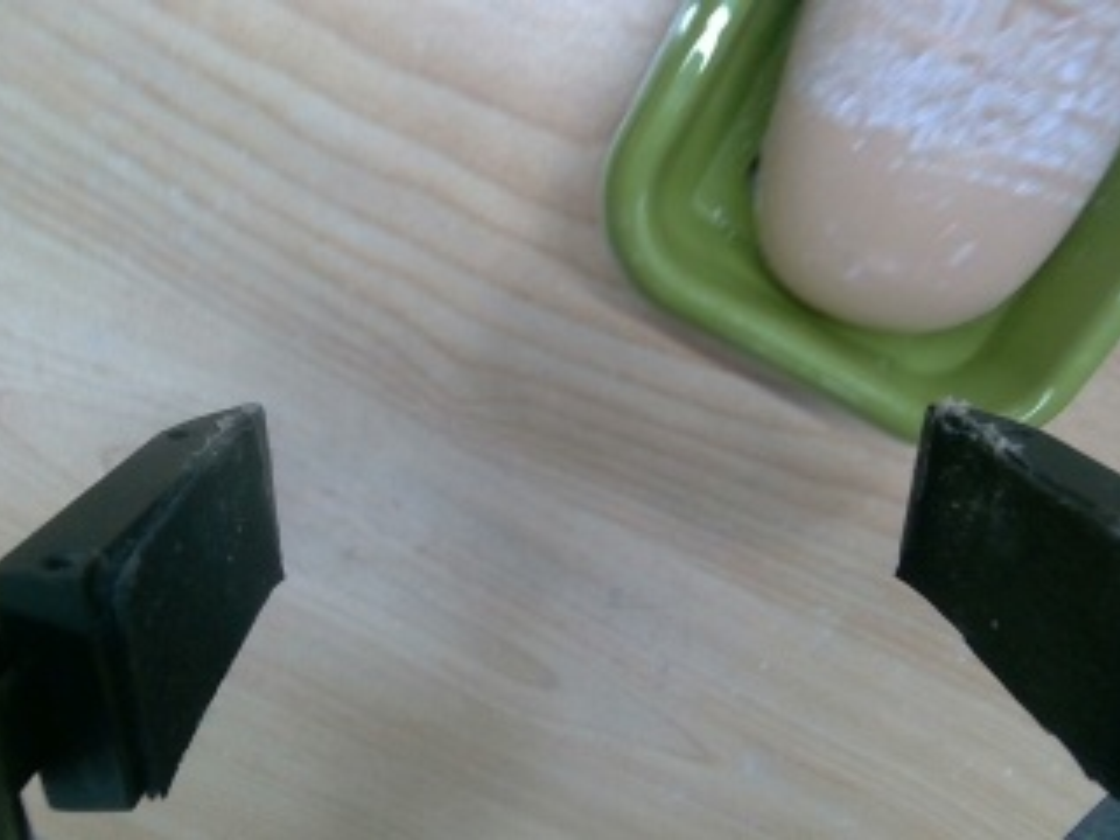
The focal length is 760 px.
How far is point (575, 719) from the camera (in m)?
0.203
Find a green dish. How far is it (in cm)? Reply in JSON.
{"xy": [1016, 358], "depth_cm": 14.7}
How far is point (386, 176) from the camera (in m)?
0.159
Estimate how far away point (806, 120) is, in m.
0.124
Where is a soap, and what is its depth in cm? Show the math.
Location: (953, 110)
Edge pixels: (761, 166), (1107, 166)
Span in pixels = 1107 - 761 = 346 px
Actual span: about 5.6 cm
Distance = focal length * actual span / span in pixels = 760 * 5.6 / 346 = 12.3 cm
